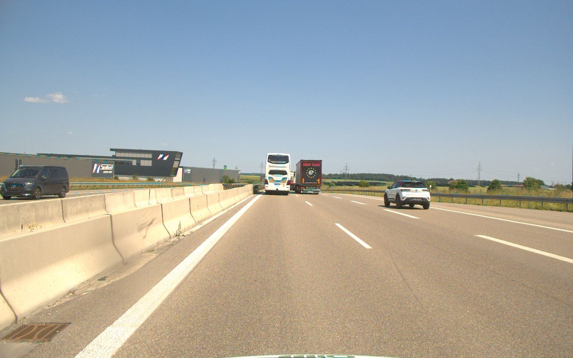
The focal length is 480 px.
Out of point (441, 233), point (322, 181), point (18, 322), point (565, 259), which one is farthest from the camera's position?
point (322, 181)

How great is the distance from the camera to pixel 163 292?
21.1 ft

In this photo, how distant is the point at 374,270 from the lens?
8.19 m

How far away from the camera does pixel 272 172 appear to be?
153ft

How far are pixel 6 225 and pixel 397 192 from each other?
69.4 ft

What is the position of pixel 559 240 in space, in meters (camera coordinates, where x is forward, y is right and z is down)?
(12.65, 7.04, 1.62)

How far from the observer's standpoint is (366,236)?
1298 centimetres

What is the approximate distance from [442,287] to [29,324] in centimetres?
529

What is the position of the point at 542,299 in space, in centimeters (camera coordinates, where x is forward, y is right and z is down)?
(624, 326, 152)

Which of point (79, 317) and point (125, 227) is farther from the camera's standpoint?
point (125, 227)

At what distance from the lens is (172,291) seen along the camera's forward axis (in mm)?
6519

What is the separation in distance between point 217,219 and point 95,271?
1088 cm

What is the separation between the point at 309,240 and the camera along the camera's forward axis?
39.5 feet

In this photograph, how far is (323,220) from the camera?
18065 mm

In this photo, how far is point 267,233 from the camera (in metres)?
13.5

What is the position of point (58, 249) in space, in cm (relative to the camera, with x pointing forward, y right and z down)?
(628, -303, 91)

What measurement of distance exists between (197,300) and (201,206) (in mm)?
11375

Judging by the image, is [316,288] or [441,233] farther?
[441,233]

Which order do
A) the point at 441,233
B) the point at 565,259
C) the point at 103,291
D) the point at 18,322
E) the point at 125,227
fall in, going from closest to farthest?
the point at 18,322 → the point at 103,291 → the point at 125,227 → the point at 565,259 → the point at 441,233

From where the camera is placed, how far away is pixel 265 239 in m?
12.1

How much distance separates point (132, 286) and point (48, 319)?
165cm

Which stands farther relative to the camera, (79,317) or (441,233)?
(441,233)

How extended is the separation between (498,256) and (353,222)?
783cm
